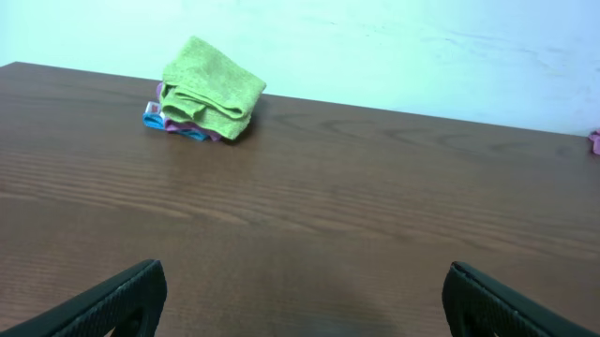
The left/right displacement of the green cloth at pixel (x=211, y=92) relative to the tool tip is 4.8 in left.
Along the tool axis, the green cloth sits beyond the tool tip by 13.5 in.
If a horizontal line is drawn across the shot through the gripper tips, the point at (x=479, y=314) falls below it.
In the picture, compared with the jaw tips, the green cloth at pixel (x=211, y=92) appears higher.
